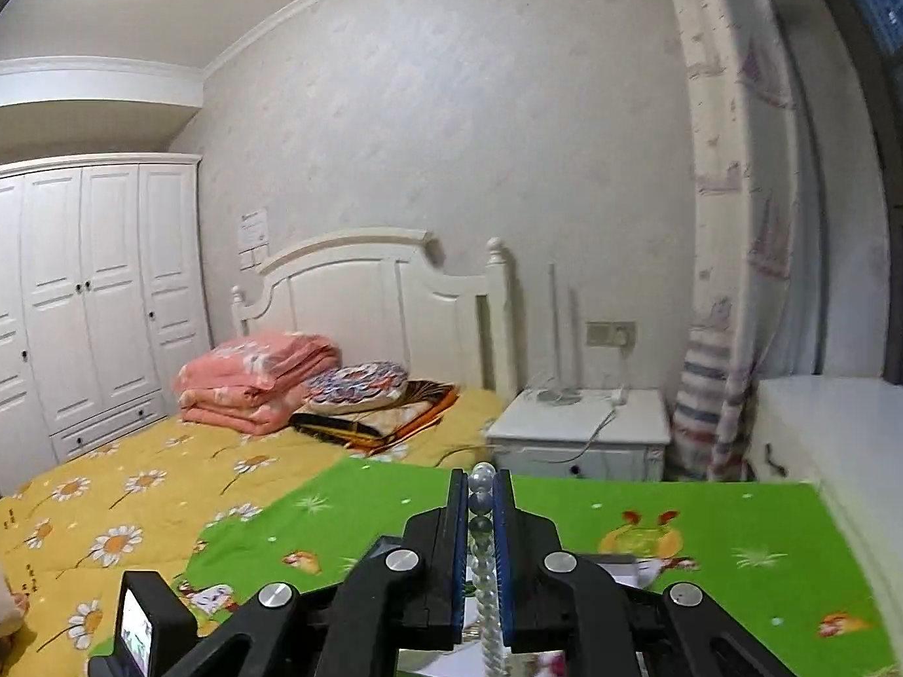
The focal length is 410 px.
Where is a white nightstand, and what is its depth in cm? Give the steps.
Position in the image: (538, 440)
Edge pixels: (487, 435), (670, 435)
Apparent size = 670 - 487 = 183 px
Real size ≈ 52.3 cm
Depth = focal length · real size / apparent size = 410 · 52.3 / 183 = 117.2 cm
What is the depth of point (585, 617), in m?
0.060
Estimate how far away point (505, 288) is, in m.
1.400
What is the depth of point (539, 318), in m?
1.445
